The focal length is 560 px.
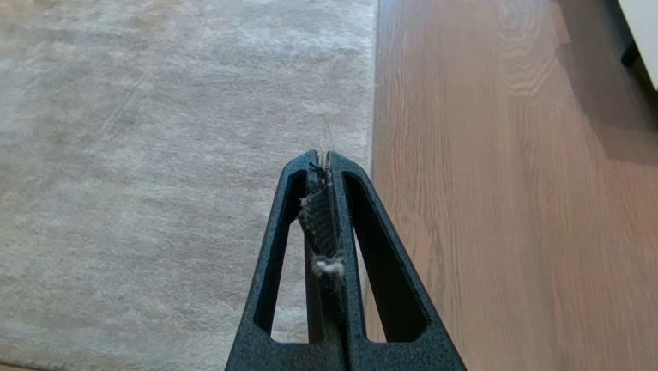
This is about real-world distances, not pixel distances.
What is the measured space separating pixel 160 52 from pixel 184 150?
265 millimetres

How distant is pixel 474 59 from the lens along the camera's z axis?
3.945ft

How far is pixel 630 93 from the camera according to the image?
119.8 centimetres

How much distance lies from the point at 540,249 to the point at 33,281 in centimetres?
77.4

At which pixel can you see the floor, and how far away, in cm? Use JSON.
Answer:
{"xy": [497, 185], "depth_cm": 99.2}

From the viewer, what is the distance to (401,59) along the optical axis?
1.172 metres

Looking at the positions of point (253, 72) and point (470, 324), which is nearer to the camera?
point (470, 324)

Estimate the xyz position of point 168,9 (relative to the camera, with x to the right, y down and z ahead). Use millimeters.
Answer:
(-345, -375, 1178)

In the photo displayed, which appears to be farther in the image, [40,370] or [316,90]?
[316,90]

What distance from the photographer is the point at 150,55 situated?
42.62 inches

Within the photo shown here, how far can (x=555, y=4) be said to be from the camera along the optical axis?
1371 mm

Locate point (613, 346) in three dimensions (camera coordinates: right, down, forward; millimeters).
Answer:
(404, 231, 830)

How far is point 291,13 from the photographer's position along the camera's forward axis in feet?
4.004

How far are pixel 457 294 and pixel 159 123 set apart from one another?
22.75 inches

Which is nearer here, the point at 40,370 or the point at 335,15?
the point at 40,370

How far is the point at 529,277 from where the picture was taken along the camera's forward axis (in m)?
0.884

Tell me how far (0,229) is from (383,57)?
2.565 feet

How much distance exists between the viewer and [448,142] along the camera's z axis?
1042mm
